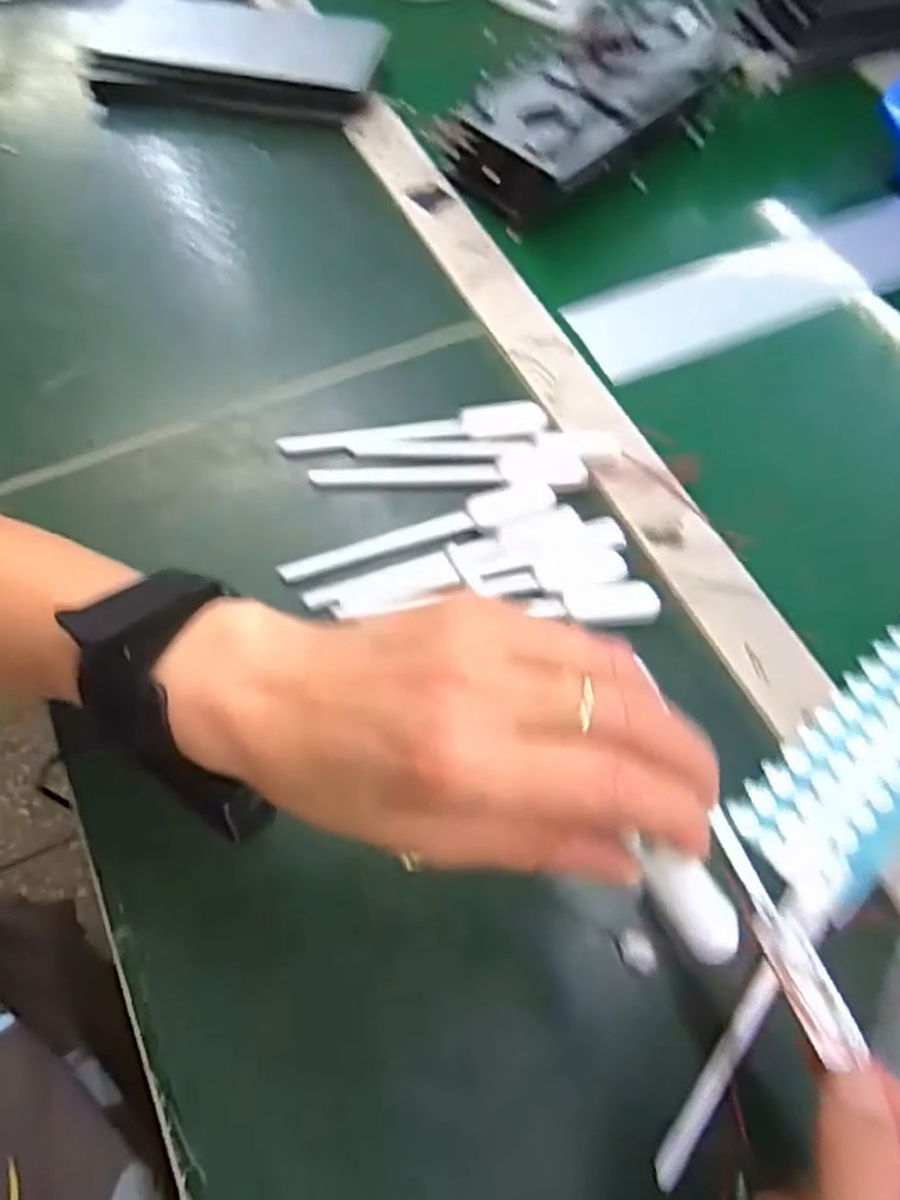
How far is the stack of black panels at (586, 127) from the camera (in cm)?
52.1
